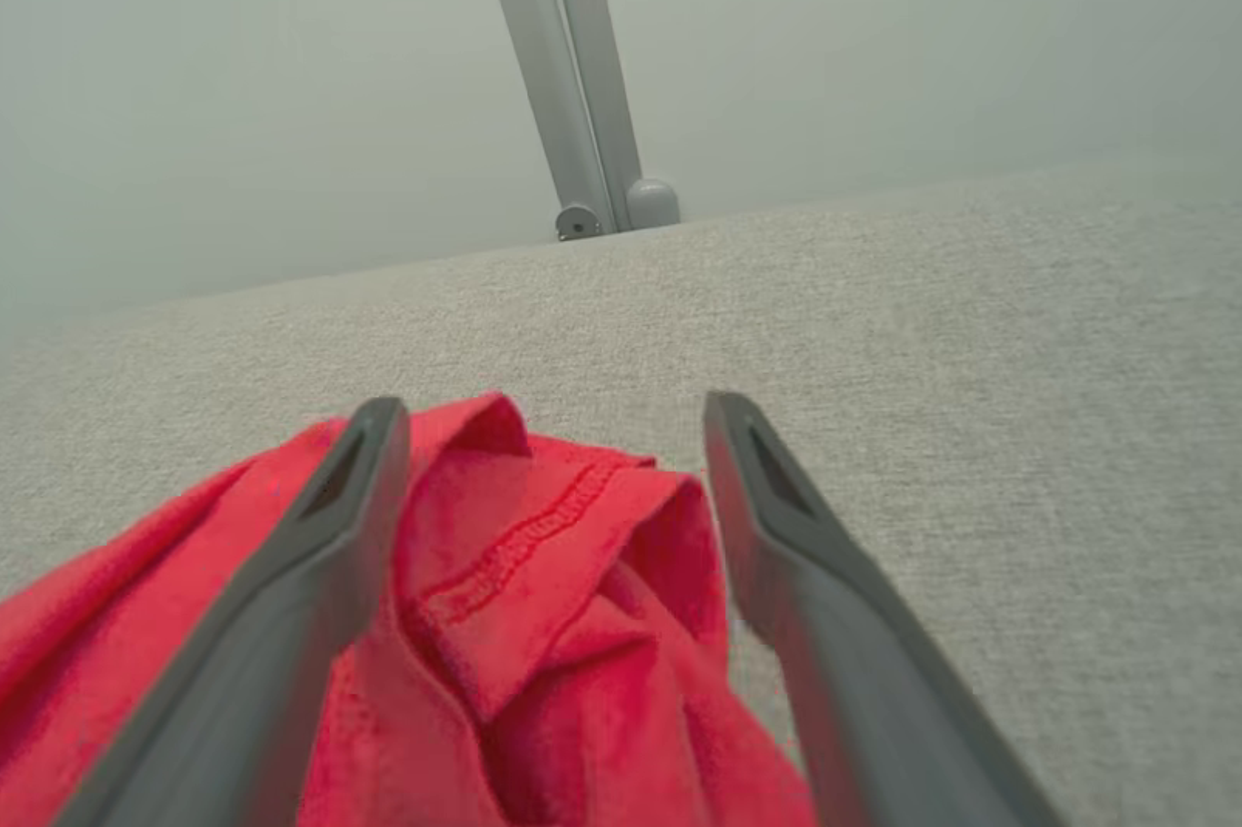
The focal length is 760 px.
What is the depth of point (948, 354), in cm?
19.5
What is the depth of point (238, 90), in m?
0.615
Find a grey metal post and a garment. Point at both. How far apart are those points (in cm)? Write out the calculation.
Grey metal post: pixel (551, 20), depth ~ 53.3 cm
Garment: pixel (497, 670), depth ~ 10.4 cm
Difference in the image plane ~ 28.1 cm
Depth difference = 53.3 - 10.4 = 42.9 cm
Distance = sqrt(difference in the image plane**2 + depth difference**2) = sqrt(28.1**2 + 42.9**2) = 51.3 cm
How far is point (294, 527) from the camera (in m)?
0.084
